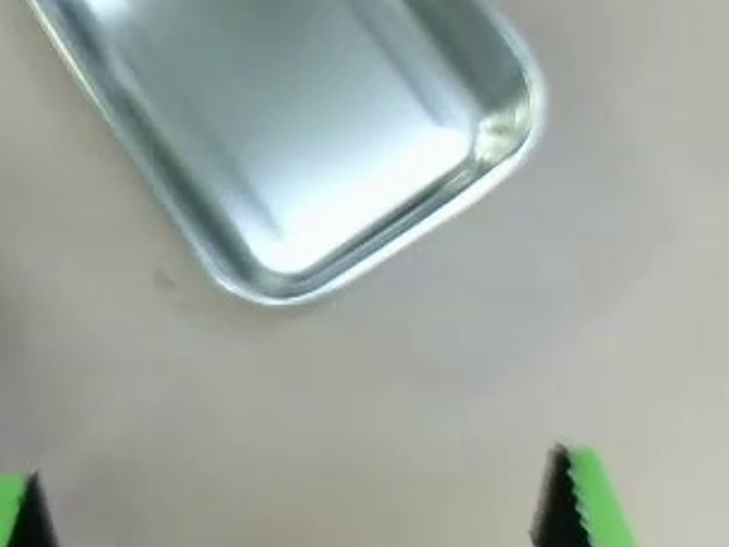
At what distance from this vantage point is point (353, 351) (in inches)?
12.98

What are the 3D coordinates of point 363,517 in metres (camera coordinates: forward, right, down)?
(0.325, 0.001, 0.093)

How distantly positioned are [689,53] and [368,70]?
0.447 feet

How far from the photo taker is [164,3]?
0.336 meters

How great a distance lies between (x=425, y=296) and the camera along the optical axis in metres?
0.332

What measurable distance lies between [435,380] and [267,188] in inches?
3.82

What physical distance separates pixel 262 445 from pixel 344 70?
0.490 ft

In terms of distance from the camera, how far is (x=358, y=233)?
0.332 meters

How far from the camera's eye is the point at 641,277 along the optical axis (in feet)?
1.097

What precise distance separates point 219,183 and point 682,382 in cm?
19.8

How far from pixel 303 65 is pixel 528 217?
0.107m

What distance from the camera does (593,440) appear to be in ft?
1.080

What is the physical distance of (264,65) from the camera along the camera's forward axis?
0.338 m

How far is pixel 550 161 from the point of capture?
337 mm

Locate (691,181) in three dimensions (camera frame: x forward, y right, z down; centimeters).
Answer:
(33.8, 13.4, -3.6)

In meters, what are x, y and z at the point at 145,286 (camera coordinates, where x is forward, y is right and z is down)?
(0.330, -0.085, 0.005)

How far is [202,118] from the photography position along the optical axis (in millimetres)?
331

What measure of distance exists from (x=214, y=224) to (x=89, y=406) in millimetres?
88
